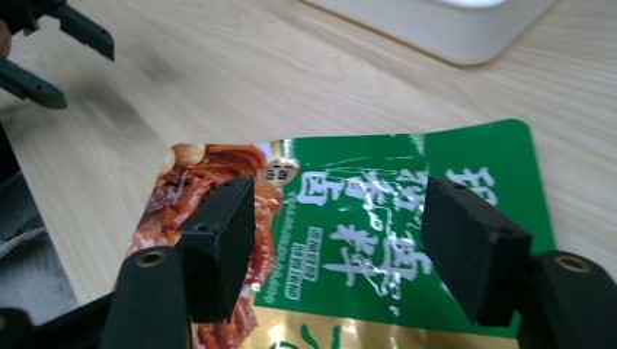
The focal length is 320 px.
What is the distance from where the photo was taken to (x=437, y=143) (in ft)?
0.59

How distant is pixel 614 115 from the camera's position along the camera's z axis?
0.556 ft

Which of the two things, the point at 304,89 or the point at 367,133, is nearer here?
the point at 367,133

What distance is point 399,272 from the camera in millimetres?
149

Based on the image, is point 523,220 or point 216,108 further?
point 216,108

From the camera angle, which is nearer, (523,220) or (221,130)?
(523,220)

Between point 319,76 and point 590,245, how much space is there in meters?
0.19

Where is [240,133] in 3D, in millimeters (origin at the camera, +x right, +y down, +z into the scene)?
(-50, -31, 235)

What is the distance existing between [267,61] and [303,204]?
5.96 inches

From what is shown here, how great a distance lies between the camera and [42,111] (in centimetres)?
32.7

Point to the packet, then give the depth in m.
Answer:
(364, 218), 0.165 m

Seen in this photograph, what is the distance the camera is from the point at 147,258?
65 mm

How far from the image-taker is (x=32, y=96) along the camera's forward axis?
0.687ft

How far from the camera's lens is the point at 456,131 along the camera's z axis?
7.05 inches

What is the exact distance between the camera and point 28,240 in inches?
11.51

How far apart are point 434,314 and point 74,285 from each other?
216 millimetres

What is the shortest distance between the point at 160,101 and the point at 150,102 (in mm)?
11

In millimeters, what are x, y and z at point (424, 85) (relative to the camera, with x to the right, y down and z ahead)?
(79, -60, 214)
